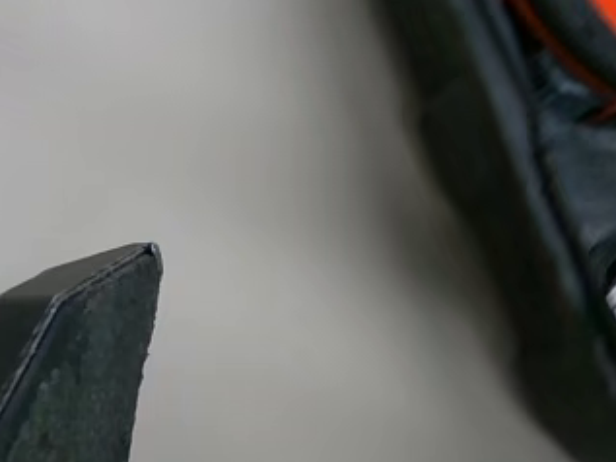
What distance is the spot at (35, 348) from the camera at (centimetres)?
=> 6.9 cm.
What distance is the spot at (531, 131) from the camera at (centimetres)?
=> 11.7 cm.
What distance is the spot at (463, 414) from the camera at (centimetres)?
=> 12.0 cm.
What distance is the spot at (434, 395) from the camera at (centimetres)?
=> 12.0 cm.
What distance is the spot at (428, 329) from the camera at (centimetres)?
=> 12.3 cm.
